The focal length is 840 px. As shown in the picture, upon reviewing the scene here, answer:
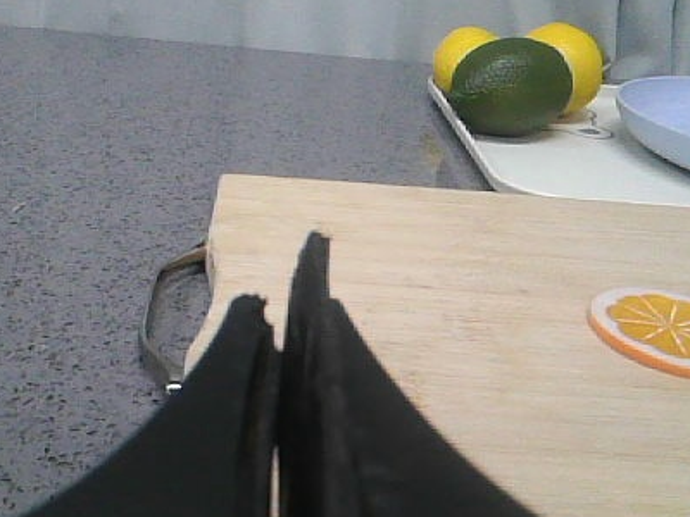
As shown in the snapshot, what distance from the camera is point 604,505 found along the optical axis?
0.772 feet

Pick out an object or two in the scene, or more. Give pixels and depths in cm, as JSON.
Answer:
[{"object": "metal handle", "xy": [169, 307], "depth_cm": 32.6}]

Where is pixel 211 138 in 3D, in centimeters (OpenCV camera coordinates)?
(-8.3, -7.4, 51.8)

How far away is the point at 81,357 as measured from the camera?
28.9cm

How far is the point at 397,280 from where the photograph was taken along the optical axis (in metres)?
0.335

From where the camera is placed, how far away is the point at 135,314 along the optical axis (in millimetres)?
318

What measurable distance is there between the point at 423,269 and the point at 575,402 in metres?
0.090

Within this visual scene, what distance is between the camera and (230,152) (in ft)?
1.634

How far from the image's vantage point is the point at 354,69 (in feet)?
2.380

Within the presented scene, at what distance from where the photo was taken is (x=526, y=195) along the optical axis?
43.8cm

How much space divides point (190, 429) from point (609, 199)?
43.7 centimetres

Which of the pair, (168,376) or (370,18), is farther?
(370,18)

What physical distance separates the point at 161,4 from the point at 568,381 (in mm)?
573

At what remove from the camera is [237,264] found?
332 millimetres

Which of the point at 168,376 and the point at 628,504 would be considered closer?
the point at 628,504

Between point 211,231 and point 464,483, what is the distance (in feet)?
0.945

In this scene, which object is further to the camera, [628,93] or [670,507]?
[628,93]

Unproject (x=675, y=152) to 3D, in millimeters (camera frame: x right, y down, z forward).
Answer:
(201, -66, 528)
